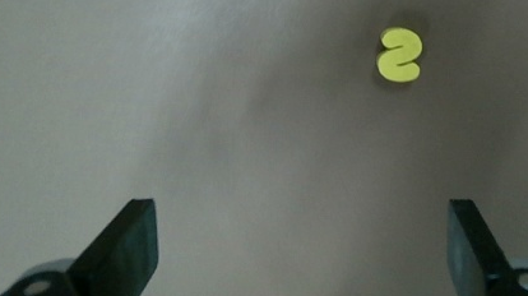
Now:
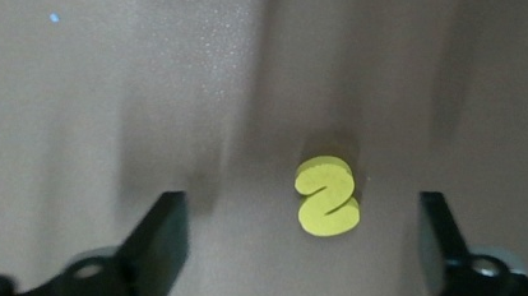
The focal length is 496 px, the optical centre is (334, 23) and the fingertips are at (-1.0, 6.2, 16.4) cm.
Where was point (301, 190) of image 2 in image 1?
[385, 44]
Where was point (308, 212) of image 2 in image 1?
[385, 61]
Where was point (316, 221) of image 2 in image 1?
[390, 68]
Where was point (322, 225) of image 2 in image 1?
[393, 72]
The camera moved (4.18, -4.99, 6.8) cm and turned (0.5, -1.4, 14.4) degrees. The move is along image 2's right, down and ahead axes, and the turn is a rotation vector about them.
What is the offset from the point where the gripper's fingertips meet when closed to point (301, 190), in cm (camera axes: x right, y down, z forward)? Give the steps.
Match in image 1: (385, 44)
Lens distortion: small
Corrected for the turn = (385, 44) rotated by (-0.5, 1.4, -14.4) degrees = (401, 33)
Shift in y = 33 - 190 = -157 px
Pixels from centre = 33 - 23 = 10 px
Depth = (focal length * move down - pixels from centre * move ahead) / shift = (496 * (-4.99) - 10 * 6.8) / (-157) = (-2475.04 - 68) / (-157) = -2543.04 / (-157) = 16.2 cm
Right of the camera = (x - centre x) * depth / focal length = (301 - 334) * 16.2 / 496 = -1.1 cm
Down from the camera = (y - centre y) * depth / focal length = (190 - 23) * 16.2 / 496 = 5.5 cm
Offset = (right, down, depth) - fingertips = (-1.1, 5.5, 16.2) - (-1.0, 6.2, 16.4) = (-0.1, -0.7, -0.2) cm
Between the fingers? yes
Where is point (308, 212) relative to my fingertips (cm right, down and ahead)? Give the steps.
Match in image 1: (385, 61)
Lens distortion: small
Corrected for the turn = (385, 61) rotated by (-0.5, 1.4, -14.4) degrees = (406, 50)
Shift in y = 50 - 212 = -162 px
Pixels from centre = 50 - 23 = 27 px
Depth = (focal length * move down - pixels from centre * move ahead) / shift = (496 * (-4.99) - 27 * 6.8) / (-162) = (-2475.04 - 183.6) / (-162) = -2658.64 / (-162) = 16.4 cm
Right of the camera = (x - centre x) * depth / focal length = (308 - 334) * 16.4 / 496 = -0.9 cm
Down from the camera = (y - centre y) * depth / focal length = (212 - 23) * 16.4 / 496 = 6.2 cm
Offset = (right, down, depth) - fingertips = (-0.9, 6.2, 16.4) - (-1.0, 6.2, 16.4) = (0.1, 0.0, 0.0) cm
Between the fingers? yes
